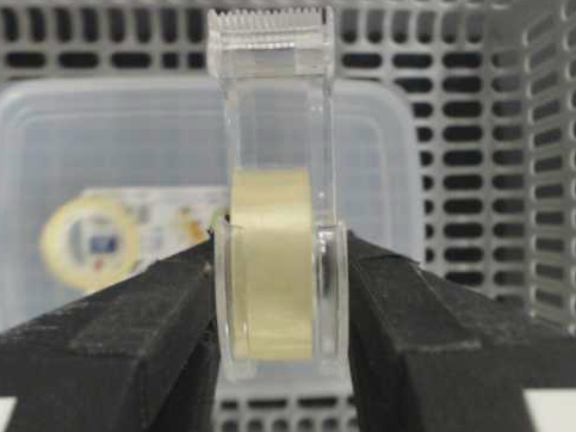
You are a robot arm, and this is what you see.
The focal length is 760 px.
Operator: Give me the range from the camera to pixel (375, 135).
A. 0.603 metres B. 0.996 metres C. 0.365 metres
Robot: C
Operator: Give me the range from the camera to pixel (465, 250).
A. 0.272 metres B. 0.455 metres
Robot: B
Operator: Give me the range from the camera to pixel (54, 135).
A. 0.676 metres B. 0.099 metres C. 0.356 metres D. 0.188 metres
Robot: C
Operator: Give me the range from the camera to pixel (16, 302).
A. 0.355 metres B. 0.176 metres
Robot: A
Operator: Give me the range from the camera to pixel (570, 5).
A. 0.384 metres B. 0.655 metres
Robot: A
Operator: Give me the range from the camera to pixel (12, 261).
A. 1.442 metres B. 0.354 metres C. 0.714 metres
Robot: B
